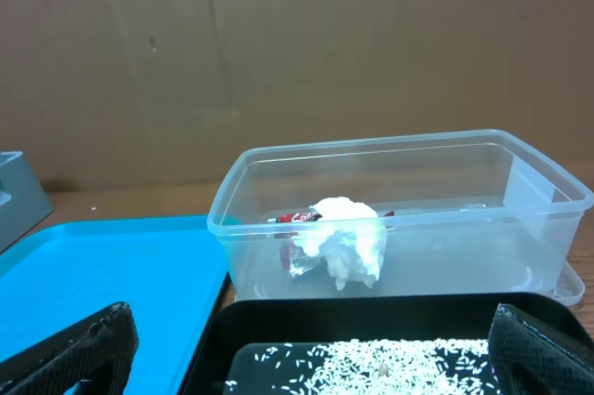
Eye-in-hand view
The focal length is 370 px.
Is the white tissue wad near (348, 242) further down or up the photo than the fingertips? up
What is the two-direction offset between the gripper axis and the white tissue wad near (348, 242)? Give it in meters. right: 0.029 / down: 0.091
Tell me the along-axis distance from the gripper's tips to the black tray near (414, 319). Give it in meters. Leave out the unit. 0.157
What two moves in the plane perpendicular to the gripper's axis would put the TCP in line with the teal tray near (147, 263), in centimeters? left: 19.8 / down: 19.5
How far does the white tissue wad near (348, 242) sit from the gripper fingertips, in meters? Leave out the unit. 0.204
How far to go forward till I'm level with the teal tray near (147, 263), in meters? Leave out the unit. 0.293
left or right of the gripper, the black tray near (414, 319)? right
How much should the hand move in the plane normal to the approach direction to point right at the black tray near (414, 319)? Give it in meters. right: 0.082 / down: 0.149
